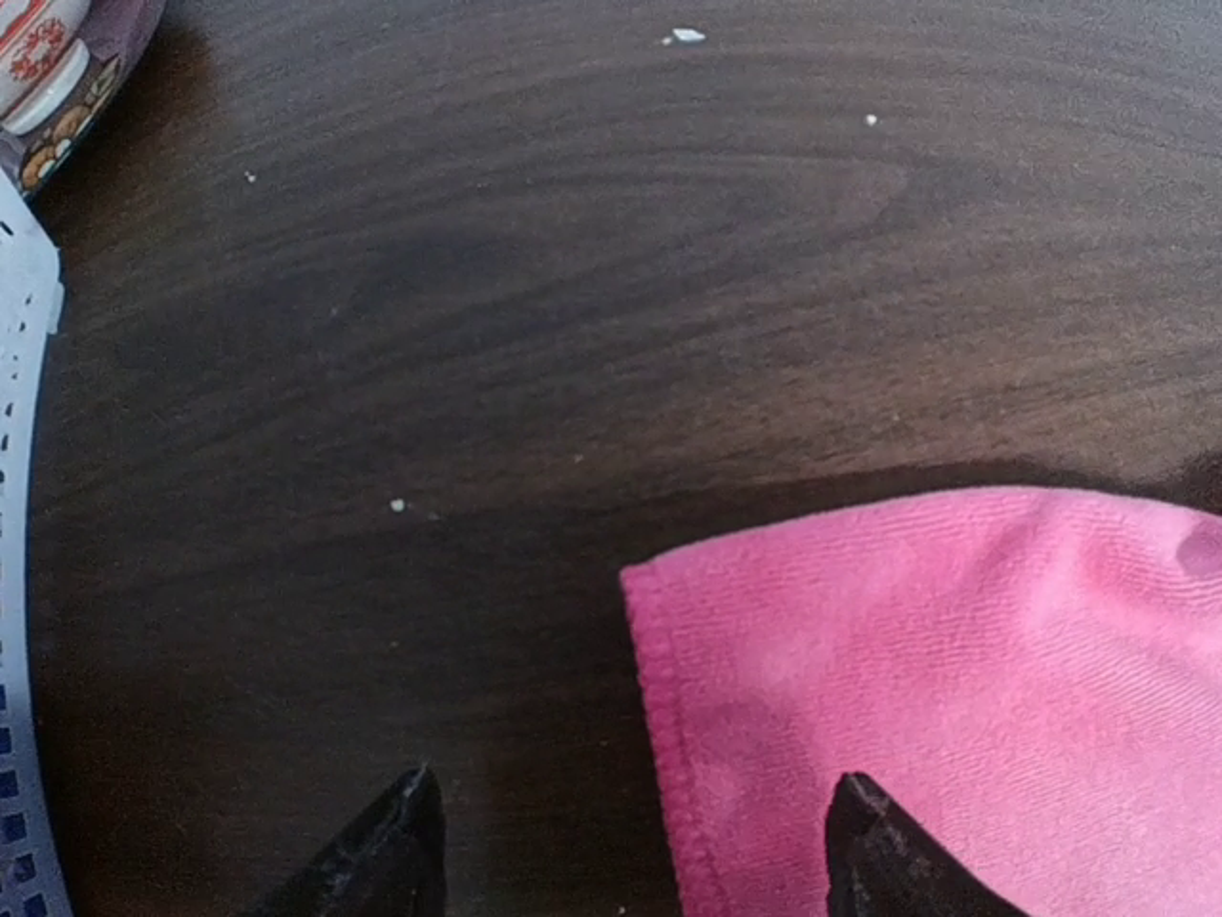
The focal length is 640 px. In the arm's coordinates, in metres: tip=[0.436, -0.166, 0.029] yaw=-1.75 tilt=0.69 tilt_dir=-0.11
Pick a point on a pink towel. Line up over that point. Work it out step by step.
Pink towel: pixel (1003, 650)
Going straight down, the gripper lands at: (639, 790)
Error right in the picture ≈ 0.067 m
Error up in the picture ≈ 0.023 m
Picture right, in the arm's axes = (cos(yaw), sin(yaw)) = (cos(-1.75), sin(-1.75)) = (-0.178, -0.984)
Picture up, in the arm's axes = (-sin(yaw), cos(yaw)) = (0.984, -0.178)
Move = error right · picture right + error up · picture up = 0.067 · (-0.178, -0.984) + 0.023 · (0.984, -0.178) = (0.011, -0.070) m
Target = tip + move = (0.436, -0.166) + (0.011, -0.070) = (0.447, -0.236) m
Length of the move = √(0.011² + (-0.070)²) = 0.071 m
Lined up before moving (within 0.02 m)? 0.071 ≥ 0.02, so no
